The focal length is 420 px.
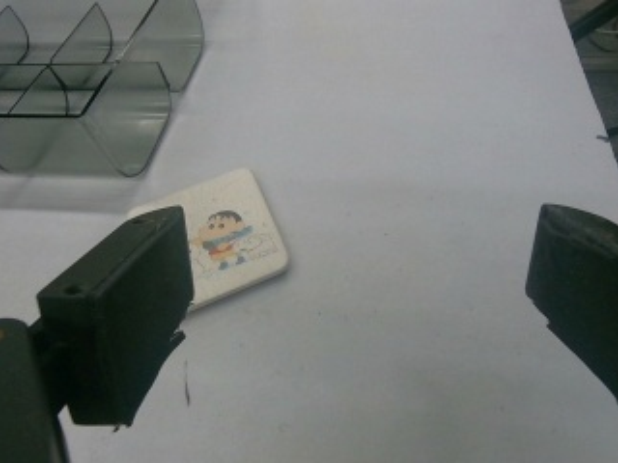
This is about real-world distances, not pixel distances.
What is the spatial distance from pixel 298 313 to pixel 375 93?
0.126 m

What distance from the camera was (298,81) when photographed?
23.0 centimetres

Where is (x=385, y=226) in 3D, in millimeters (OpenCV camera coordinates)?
(31, -2, 169)

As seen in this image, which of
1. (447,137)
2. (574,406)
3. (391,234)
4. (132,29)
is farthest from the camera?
(132,29)

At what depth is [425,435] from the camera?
125 millimetres

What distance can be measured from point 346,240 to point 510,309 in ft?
0.214

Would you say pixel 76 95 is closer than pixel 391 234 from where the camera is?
No

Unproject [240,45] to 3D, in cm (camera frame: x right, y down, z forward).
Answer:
(-4.1, -11.4, 25.7)

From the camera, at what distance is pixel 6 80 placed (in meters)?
0.235

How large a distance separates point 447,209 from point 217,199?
9.7 cm

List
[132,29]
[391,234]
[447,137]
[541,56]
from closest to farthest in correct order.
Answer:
[391,234] < [447,137] < [541,56] < [132,29]

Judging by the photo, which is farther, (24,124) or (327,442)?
(24,124)

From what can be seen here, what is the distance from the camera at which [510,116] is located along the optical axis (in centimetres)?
19.6

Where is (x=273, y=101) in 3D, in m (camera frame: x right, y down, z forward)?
(-0.019, -0.069, 0.223)

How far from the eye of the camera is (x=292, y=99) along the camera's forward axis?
0.728 ft

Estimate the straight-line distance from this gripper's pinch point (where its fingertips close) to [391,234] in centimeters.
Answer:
5.8

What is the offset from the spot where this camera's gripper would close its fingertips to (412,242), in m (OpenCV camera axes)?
(0.026, -0.002, 0.052)

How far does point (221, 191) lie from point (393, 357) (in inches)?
3.97

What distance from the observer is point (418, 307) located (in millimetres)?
148

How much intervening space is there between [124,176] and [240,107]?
7.0 centimetres

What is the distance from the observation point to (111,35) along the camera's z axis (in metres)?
0.263

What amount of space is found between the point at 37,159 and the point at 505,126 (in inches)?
8.31

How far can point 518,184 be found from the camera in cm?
17.3

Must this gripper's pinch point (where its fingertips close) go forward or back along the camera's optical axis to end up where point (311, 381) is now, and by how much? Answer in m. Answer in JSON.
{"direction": "forward", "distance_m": 0.027}

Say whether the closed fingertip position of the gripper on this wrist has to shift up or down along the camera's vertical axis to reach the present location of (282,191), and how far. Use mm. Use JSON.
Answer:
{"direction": "up", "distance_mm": 24}

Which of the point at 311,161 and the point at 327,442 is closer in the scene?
the point at 327,442

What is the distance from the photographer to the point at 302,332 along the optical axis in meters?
0.148
